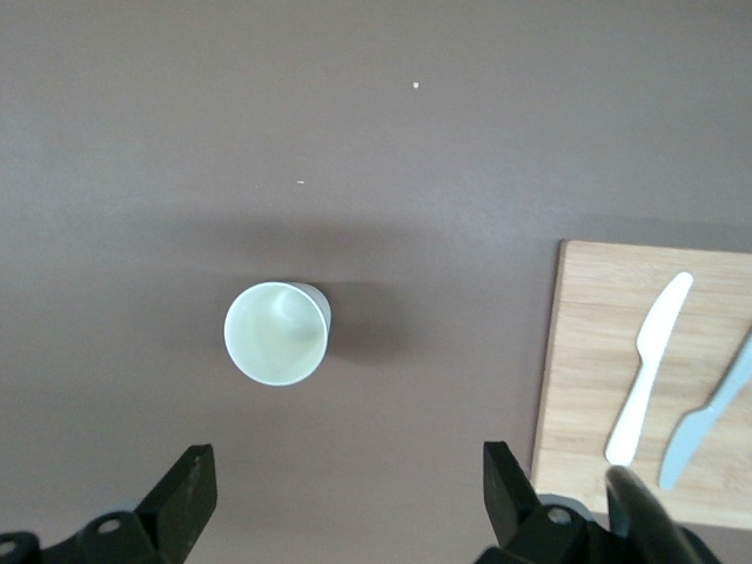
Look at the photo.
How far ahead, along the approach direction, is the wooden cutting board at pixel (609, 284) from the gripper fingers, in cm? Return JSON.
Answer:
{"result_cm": 21.2}
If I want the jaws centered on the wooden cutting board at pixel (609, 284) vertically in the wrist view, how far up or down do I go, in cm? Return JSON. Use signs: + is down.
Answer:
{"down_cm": -3.4}
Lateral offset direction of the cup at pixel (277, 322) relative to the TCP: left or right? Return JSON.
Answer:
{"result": "left"}
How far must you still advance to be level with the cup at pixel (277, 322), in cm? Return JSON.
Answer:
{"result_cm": 23.5}
